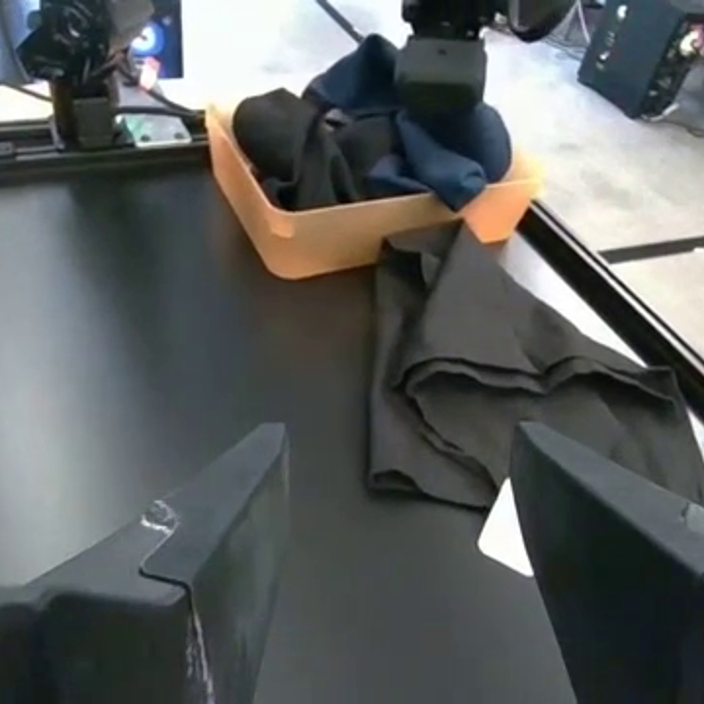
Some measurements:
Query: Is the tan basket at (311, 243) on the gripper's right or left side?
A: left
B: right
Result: A
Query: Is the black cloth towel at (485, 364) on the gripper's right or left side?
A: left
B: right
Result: B
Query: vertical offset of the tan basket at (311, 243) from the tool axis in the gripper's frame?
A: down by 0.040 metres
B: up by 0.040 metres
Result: A
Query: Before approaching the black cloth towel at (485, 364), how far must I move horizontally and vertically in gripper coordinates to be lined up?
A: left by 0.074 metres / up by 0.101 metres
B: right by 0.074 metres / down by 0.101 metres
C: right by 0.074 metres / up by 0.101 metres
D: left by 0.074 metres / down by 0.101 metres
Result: B
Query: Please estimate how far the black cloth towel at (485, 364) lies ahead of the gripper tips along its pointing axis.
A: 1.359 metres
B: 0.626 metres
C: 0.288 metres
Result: C
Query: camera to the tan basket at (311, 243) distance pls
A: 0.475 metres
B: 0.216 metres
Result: A
